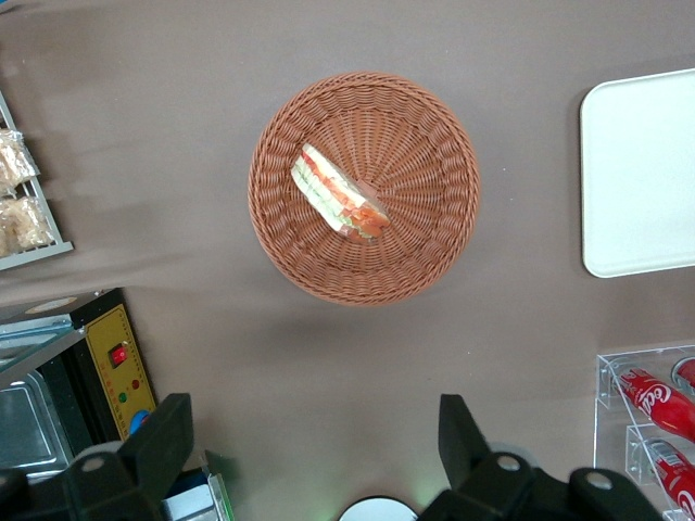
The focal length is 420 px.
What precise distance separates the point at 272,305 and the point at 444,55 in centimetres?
41.8

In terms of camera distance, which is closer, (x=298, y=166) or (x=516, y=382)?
(x=298, y=166)

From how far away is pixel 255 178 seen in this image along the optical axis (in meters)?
0.532

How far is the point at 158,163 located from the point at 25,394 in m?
0.329

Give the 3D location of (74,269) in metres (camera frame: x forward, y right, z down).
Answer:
(0.619, -0.408, 0.005)

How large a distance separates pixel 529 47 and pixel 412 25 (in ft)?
0.507

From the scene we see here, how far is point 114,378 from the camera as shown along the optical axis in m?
0.575

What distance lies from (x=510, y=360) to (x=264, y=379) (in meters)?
0.382

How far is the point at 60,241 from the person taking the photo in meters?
0.592

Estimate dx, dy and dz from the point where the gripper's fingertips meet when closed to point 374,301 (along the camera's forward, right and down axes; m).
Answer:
(0.399, 0.044, -0.006)

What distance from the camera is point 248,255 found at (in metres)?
0.610

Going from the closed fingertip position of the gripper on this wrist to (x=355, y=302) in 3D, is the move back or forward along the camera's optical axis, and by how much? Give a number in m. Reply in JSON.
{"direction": "forward", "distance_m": 0.400}

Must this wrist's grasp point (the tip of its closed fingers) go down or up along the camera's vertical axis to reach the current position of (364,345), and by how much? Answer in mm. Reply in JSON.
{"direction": "down", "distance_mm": 69}

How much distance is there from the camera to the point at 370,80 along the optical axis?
0.502 m

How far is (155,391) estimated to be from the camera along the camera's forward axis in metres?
0.664

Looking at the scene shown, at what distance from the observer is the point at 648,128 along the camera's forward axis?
56.1cm

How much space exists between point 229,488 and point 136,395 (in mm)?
235

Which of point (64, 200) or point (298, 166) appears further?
point (64, 200)

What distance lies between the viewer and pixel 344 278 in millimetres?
589

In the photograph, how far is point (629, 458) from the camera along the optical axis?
2.200 feet

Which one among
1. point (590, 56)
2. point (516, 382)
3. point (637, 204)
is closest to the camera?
point (590, 56)

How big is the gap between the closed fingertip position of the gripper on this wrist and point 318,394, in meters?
0.522

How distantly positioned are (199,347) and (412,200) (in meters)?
0.390

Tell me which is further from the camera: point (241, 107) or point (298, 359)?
point (298, 359)

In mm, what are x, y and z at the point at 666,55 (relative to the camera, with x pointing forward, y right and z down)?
(542, 407, -271)

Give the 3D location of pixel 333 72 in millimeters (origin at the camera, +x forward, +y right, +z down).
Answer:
(551, -22, -255)

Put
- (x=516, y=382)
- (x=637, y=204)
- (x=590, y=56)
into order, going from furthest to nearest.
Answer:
(x=516, y=382)
(x=637, y=204)
(x=590, y=56)
